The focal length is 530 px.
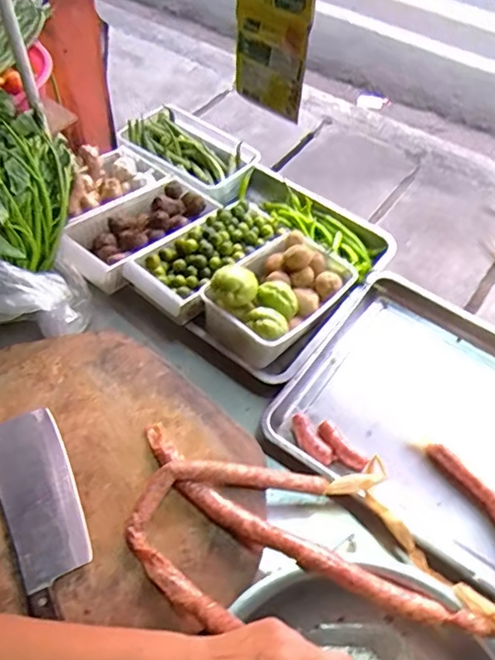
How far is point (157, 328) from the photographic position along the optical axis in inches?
34.84

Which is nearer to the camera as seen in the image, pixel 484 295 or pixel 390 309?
pixel 390 309

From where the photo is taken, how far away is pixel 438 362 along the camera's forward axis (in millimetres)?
914

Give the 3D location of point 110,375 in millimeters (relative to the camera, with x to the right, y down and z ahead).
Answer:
(-194, 65, 748)

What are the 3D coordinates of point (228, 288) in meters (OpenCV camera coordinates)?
(-0.027, -0.059, 0.761)

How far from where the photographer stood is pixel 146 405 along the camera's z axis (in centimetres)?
72.5

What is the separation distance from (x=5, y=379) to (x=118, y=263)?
0.782 ft

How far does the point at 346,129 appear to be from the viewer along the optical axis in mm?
2412

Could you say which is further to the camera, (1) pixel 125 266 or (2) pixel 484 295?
(2) pixel 484 295

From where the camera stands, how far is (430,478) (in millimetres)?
794

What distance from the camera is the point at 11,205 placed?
746 mm

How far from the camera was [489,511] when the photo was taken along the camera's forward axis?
749 mm

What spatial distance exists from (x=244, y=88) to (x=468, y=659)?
71.0 cm

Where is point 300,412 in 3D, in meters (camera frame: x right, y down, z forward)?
(0.081, 0.127, 0.821)

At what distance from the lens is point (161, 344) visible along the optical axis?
0.895m

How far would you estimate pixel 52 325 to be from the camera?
80.5 cm

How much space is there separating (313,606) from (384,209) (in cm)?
177.6

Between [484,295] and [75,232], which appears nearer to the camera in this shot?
[75,232]

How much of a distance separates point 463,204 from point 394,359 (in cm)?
126.0

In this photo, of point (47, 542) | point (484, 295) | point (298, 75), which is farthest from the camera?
point (484, 295)

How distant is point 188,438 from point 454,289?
158.5 centimetres

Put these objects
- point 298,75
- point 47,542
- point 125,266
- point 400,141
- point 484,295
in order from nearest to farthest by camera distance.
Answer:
point 298,75 → point 47,542 → point 125,266 → point 484,295 → point 400,141

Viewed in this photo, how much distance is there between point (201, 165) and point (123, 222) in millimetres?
230
